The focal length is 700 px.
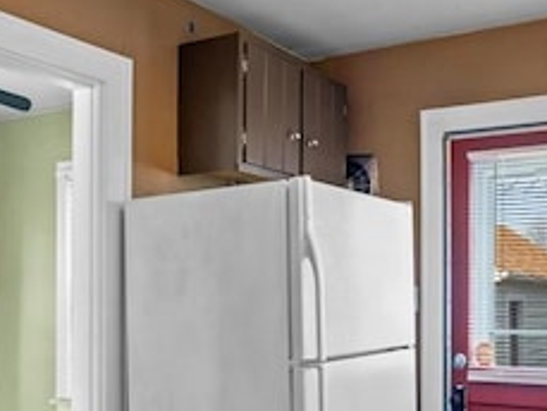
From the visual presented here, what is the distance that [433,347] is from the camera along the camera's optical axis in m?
3.01

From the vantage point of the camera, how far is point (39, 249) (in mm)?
4713

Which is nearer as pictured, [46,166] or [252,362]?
[252,362]

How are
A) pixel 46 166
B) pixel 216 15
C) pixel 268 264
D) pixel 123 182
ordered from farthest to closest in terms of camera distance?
pixel 46 166, pixel 216 15, pixel 123 182, pixel 268 264

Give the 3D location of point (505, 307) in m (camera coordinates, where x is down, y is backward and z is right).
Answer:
(0.45, -2.92, 1.02)

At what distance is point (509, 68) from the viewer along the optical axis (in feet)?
9.89

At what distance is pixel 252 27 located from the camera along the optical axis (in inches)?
129

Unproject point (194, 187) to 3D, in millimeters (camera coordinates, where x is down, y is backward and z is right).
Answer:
(-58, -2989, -300)

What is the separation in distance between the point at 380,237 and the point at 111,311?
99 cm

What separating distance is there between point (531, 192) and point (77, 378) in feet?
6.40

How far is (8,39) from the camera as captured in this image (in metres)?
2.35

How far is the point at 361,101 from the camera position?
347 cm

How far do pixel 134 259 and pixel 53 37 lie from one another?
2.46 feet

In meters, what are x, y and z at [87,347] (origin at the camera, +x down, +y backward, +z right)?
(0.51, -2.56, -0.63)

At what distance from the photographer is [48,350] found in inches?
180

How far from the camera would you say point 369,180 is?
11.1ft

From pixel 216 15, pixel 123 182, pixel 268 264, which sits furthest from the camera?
pixel 216 15

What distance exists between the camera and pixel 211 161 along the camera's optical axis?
2827 millimetres

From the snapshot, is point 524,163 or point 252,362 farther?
point 524,163

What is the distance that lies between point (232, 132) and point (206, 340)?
2.81 feet

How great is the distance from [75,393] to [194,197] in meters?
0.83

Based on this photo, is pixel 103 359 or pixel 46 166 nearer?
pixel 103 359
